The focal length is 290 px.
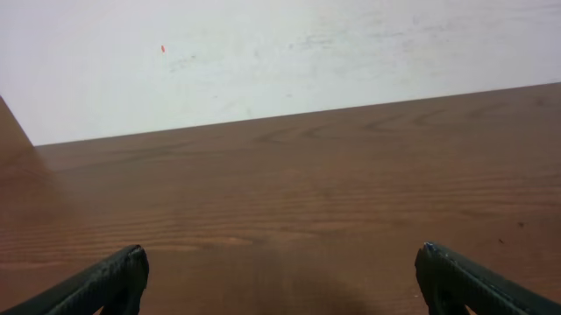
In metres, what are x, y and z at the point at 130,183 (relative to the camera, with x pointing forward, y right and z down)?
(0.460, -0.248, 0.041)

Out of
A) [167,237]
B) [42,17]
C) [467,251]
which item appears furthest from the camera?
[42,17]

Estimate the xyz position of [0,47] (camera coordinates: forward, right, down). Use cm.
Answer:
(54.6, -54.5, -21.3)

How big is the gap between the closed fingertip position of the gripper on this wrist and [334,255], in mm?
217

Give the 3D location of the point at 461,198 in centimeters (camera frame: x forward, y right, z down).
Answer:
(34.4, 21.7, 4.9)

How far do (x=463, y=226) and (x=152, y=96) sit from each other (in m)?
0.588

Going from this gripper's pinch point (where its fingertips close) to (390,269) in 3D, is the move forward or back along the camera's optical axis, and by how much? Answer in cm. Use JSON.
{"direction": "forward", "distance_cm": 17.8}

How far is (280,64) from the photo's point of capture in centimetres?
56.9

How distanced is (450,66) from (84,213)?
70.5 cm

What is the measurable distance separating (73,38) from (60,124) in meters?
0.199

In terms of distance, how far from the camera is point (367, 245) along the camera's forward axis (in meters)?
0.300

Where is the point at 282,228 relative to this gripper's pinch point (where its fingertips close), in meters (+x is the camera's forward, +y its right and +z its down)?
(0.241, 0.001, 0.050)

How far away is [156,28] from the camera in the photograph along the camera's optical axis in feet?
1.750

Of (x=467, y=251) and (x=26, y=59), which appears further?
(x=26, y=59)

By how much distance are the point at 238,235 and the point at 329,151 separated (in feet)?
0.701

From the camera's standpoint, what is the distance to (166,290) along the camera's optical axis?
282mm

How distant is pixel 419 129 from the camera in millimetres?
497

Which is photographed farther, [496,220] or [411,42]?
[411,42]

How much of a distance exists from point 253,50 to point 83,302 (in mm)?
547

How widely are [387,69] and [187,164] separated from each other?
43.2cm

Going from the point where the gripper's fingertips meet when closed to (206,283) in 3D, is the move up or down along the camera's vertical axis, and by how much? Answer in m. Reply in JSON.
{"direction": "down", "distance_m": 0.092}

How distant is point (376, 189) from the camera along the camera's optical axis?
1.236 ft

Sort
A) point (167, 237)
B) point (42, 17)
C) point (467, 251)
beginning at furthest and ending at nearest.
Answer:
point (42, 17) → point (167, 237) → point (467, 251)

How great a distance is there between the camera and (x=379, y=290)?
0.256 metres

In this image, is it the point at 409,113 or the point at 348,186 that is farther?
the point at 409,113

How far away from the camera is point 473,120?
50.5 cm

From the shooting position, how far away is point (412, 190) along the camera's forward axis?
1.203 ft
